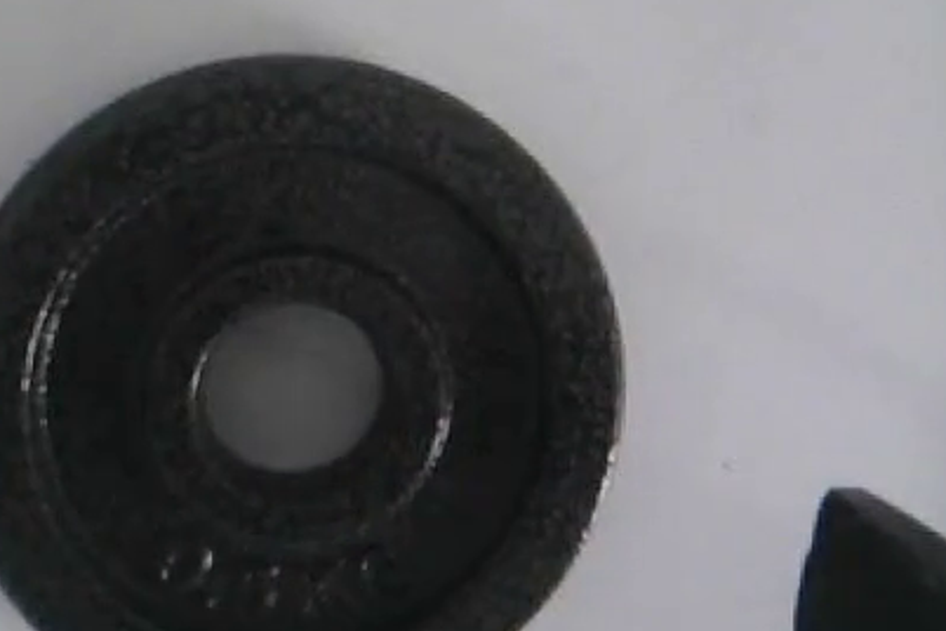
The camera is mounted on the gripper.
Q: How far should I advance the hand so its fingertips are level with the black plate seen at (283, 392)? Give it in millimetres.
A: 45
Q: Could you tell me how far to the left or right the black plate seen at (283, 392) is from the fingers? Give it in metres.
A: left: 0.012
